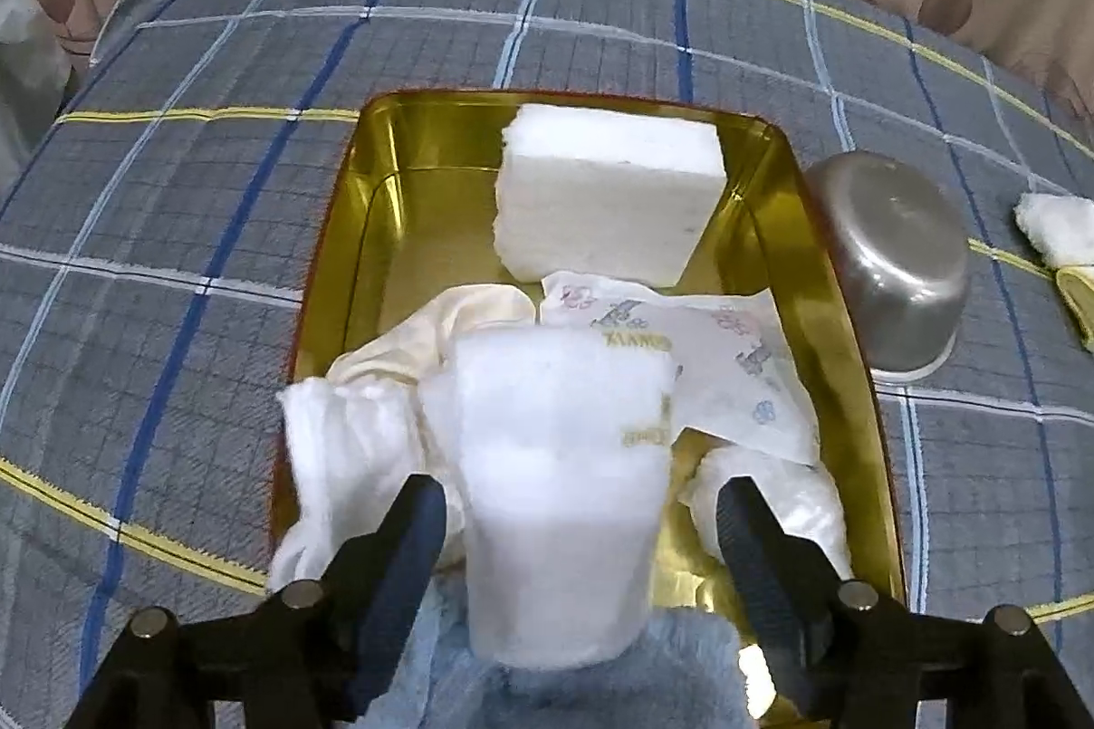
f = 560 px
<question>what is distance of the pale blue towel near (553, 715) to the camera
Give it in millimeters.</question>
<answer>Around 115 mm.</answer>
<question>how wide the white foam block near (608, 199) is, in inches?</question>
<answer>Around 2.9 in.</answer>
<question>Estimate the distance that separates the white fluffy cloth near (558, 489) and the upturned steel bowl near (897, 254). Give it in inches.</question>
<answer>Around 7.0 in.</answer>
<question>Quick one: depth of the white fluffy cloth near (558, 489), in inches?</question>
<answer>Around 4.8 in.</answer>
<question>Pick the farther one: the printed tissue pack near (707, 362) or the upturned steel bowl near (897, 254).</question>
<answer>The upturned steel bowl.</answer>
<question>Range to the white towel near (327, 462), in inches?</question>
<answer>Around 4.5 in.</answer>
